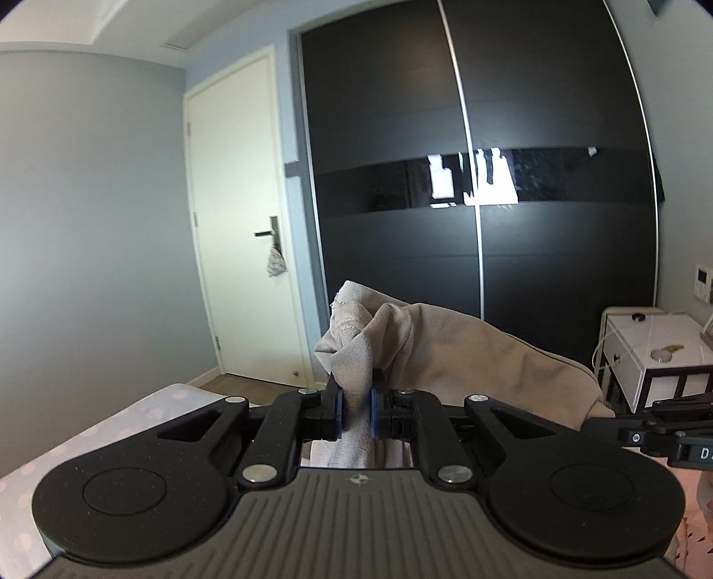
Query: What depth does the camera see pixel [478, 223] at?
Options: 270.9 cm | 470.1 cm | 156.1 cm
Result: 156.1 cm
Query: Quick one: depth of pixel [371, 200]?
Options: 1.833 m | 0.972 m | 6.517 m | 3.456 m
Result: 1.833 m
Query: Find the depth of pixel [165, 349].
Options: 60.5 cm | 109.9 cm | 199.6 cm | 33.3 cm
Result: 199.6 cm
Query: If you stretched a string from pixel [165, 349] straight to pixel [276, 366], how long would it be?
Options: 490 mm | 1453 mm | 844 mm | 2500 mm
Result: 844 mm
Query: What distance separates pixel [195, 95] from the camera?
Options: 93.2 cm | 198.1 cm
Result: 198.1 cm
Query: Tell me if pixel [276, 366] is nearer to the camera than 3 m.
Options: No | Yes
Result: Yes
